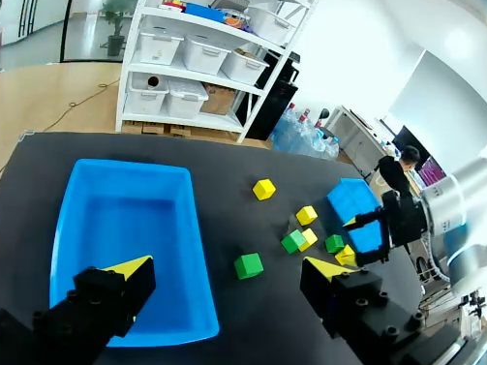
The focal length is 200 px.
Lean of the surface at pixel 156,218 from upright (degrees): 89
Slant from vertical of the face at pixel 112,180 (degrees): 1
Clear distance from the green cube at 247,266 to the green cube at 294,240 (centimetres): 8.4
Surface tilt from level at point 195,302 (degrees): 87
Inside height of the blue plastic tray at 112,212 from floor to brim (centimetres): 6.8
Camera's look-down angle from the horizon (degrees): 39
